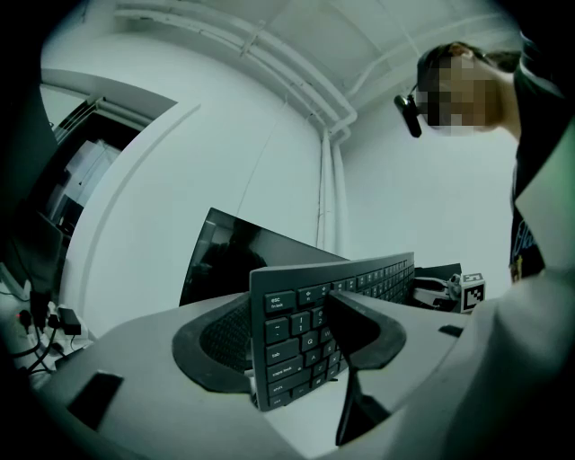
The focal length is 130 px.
### please estimate depth for the keyboard at (301, 328)
In m, please.
0.083

### Report the point-to-point distance between the keyboard at (301, 328) and the spot at pixel (170, 218). In m, please.
0.549

### The spot at pixel (235, 242) is how far from the camera? In m, please.
0.313

### When you look at this picture and think about how far things are from the camera, which would you say is nearer, the spot at pixel (195, 193) or the spot at pixel (165, 229)?
spot at pixel (165, 229)

### What's the depth of the spot at pixel (317, 174) in this frame? In m, please.
1.081

### How far into the scene is the spot at pixel (170, 218), counting from the camera? In m, please.
0.393

